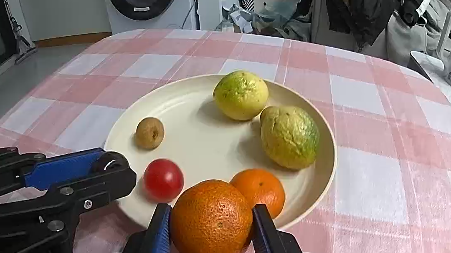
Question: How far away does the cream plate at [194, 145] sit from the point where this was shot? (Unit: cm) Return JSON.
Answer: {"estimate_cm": 24}

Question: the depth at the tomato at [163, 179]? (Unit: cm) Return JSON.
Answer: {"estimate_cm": 18}

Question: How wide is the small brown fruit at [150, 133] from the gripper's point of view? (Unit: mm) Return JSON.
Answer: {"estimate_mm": 26}

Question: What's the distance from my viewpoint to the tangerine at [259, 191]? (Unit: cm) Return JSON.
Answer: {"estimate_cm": 16}

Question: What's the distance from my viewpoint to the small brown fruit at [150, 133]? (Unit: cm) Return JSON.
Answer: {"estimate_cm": 22}

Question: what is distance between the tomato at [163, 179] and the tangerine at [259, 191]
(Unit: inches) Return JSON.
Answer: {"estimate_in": 3}

